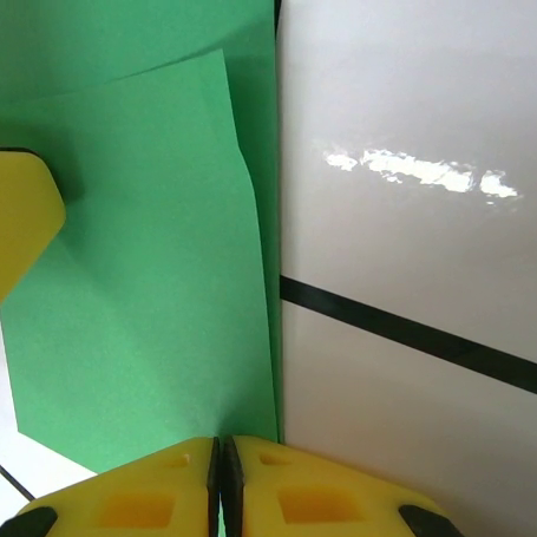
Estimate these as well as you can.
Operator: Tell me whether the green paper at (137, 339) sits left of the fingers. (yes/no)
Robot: Yes
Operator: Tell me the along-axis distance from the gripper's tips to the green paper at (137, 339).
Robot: Moving straight along its axis, the tool tip reaches the level of the green paper at (137, 339) after 1.8 centimetres.
